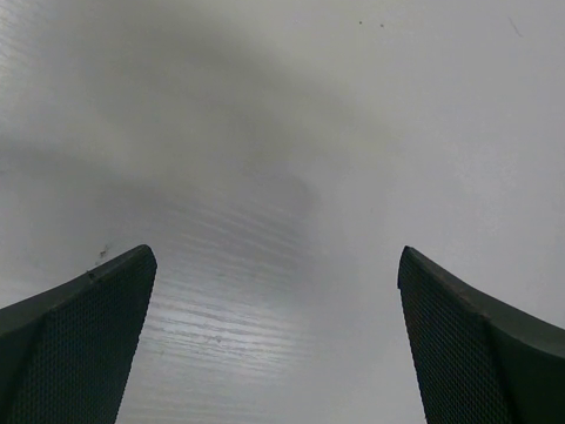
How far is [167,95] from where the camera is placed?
17.4 cm

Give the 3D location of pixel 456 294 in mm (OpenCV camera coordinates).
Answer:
(38, 18, 101)

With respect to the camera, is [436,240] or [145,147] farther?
[436,240]

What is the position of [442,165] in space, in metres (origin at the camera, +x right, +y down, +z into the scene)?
(0.085, -0.025, 0.243)

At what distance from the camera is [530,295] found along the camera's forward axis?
314 millimetres

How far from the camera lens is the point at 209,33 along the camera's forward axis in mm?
174

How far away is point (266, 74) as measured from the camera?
0.19 meters

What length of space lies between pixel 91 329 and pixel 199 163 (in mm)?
95

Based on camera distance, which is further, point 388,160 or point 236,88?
point 388,160

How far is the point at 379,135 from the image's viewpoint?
0.22m

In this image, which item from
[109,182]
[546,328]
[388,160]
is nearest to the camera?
[546,328]

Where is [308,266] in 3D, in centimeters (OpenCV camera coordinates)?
(1.3, 2.6, 22.6)

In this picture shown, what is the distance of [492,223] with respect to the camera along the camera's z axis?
0.902 ft

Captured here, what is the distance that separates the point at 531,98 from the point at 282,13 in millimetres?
161

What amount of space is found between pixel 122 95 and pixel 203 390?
0.14 m

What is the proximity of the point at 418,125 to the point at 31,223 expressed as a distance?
17.7 cm

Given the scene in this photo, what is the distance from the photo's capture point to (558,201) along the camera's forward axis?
0.30 metres

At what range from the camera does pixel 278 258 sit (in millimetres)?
218

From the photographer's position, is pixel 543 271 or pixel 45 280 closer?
pixel 45 280

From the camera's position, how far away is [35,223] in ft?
0.56

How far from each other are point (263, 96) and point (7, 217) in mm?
106

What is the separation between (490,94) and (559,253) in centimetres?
14.1

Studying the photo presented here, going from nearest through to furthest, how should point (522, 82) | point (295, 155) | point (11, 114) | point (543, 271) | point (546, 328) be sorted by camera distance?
point (546, 328) < point (11, 114) < point (295, 155) < point (522, 82) < point (543, 271)
